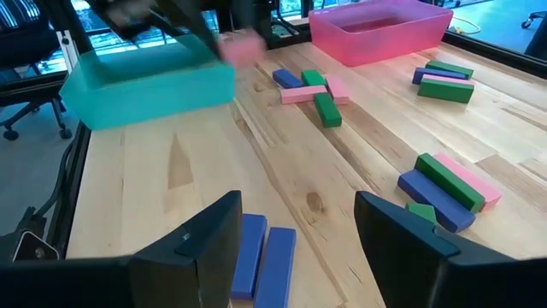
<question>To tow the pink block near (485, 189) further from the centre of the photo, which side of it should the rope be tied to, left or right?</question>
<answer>Right.</answer>
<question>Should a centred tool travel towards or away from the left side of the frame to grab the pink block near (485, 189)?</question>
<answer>Away from.</answer>
